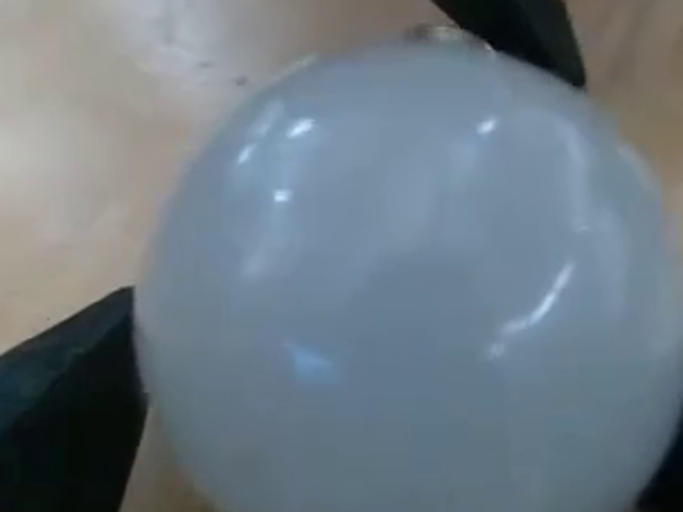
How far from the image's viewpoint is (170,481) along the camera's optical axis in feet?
0.34

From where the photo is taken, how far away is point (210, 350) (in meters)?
0.07

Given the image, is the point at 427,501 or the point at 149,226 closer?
the point at 427,501

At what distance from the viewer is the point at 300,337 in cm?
7.0

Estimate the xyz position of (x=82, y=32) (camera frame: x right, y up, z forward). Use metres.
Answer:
(-0.066, 0.057, 0.179)

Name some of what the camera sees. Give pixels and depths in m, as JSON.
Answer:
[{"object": "globe", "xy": [415, 316], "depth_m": 0.070}]

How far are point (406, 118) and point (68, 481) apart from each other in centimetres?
5.2

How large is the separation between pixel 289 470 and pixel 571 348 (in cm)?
2.9

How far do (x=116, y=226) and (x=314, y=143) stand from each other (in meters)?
0.07

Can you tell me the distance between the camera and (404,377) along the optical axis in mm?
70

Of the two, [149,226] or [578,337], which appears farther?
[149,226]

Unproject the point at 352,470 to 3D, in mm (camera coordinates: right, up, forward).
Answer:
(1, -20, 71)

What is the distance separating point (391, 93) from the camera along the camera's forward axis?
0.259 ft

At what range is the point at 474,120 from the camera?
7.7 cm

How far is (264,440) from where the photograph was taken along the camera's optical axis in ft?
0.24

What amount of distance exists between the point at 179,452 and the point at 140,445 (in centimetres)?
2.8

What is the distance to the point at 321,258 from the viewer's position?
71 mm
